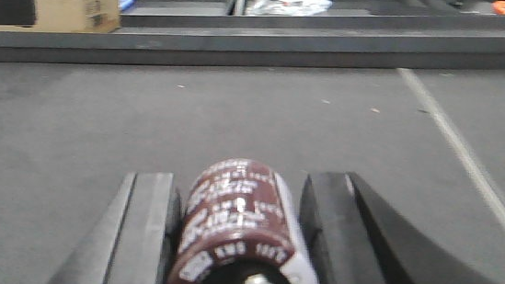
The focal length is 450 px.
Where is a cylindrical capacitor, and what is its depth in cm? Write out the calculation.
Location: (243, 266)
Edges: (181, 238), (303, 238)
Apparent span = 303 - 181 = 122 px
Actual span ≈ 2.3 cm
Distance from the camera = focal length * actual span / apparent span = 450 * 2.3 / 122 = 8.5 cm
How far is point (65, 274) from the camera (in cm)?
7.6
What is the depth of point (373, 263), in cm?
8.1
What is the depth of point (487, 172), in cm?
66.5
